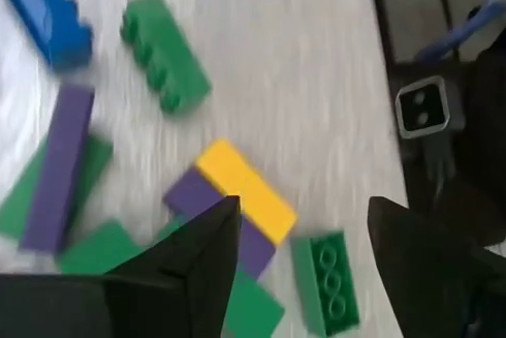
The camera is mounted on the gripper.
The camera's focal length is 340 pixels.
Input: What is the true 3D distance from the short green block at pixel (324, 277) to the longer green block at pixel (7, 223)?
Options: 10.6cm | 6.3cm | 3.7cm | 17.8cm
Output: 17.8cm
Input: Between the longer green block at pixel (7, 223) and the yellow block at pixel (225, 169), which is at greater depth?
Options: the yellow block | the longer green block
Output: the yellow block
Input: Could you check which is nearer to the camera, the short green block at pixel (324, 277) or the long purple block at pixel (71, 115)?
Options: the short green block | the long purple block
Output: the long purple block
